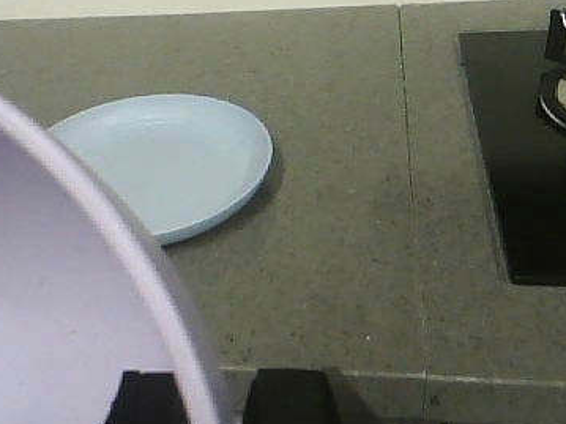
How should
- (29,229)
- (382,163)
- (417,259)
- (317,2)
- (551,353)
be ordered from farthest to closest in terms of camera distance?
1. (317,2)
2. (382,163)
3. (417,259)
4. (551,353)
5. (29,229)

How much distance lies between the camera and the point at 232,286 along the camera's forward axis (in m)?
0.555

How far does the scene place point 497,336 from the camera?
50.5 cm

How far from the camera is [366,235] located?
59.3 centimetres

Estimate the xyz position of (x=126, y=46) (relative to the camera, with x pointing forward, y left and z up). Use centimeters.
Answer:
(91.0, 18.3, 19.5)

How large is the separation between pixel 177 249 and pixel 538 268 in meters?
0.257

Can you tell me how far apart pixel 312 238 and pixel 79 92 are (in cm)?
36.0

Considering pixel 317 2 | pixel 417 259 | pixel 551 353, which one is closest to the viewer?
pixel 551 353

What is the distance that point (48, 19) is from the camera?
100.0 centimetres

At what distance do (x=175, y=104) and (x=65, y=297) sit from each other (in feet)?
1.943

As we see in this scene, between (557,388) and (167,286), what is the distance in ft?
1.406

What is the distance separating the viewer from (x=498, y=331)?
0.508 metres

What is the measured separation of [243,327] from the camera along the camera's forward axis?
0.522 meters

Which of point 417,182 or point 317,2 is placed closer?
point 417,182

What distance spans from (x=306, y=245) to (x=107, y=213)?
0.492 meters

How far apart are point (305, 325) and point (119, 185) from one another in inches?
8.74

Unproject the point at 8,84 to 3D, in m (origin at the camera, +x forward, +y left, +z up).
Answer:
(0.848, 0.303, 0.142)

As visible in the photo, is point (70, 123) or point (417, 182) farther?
point (70, 123)

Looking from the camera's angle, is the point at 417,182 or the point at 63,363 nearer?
the point at 63,363

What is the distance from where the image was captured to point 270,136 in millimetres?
716

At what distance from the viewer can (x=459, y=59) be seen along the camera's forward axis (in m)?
0.820

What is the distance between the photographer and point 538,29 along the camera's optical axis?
86.2 centimetres

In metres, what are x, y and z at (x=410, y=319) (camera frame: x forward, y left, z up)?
(0.520, -0.084, -0.071)
